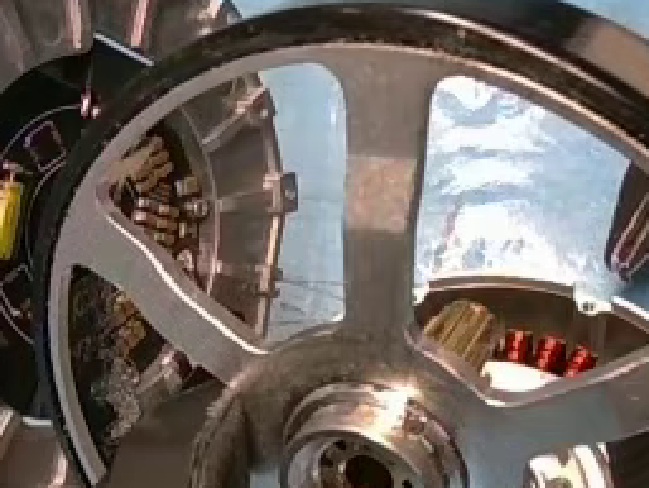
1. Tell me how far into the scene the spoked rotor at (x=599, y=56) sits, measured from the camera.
Its depth is about 7.9 centimeters.
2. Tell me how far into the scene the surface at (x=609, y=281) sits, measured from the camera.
Its depth is about 23.3 centimeters.
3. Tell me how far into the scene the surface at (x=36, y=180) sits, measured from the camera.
Its depth is about 14.2 centimeters.
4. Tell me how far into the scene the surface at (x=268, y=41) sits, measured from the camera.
Its depth is about 8.8 centimeters.
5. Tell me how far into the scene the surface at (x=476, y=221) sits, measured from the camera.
Its depth is about 25.3 centimeters.
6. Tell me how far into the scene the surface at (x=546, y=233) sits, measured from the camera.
Its depth is about 24.7 centimeters.
